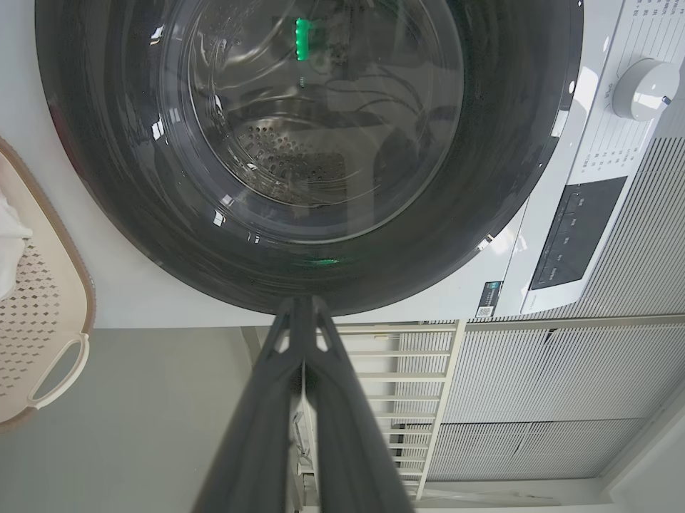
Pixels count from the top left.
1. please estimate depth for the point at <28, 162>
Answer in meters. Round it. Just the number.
0.37
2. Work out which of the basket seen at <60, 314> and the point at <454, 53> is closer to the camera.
point at <454, 53>
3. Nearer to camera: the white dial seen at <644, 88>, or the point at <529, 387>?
white dial seen at <644, 88>
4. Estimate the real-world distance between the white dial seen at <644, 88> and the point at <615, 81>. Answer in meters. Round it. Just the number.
0.03
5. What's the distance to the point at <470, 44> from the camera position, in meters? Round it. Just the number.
0.34
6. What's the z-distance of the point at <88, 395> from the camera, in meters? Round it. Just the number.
0.62
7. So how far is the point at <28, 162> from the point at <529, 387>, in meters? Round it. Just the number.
2.57
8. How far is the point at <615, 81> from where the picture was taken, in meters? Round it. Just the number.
0.38
